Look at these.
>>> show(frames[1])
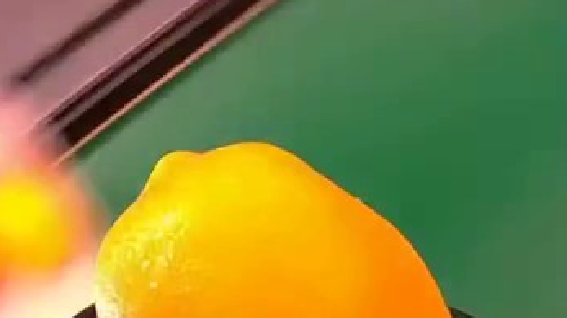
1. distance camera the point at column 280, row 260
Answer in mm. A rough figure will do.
69
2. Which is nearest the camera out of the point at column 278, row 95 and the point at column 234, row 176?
point at column 234, row 176
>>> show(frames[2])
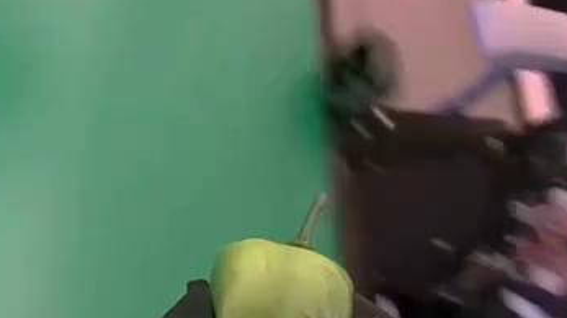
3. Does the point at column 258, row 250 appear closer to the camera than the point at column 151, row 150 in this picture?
yes
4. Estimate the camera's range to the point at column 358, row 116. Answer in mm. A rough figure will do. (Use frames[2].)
412
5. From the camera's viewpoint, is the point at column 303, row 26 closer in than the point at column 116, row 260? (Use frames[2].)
no
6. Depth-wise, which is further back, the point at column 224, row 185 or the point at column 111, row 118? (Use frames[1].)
point at column 111, row 118
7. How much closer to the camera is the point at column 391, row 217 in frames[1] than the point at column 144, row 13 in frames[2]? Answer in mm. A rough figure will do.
48
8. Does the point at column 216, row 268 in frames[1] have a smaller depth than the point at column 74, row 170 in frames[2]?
yes
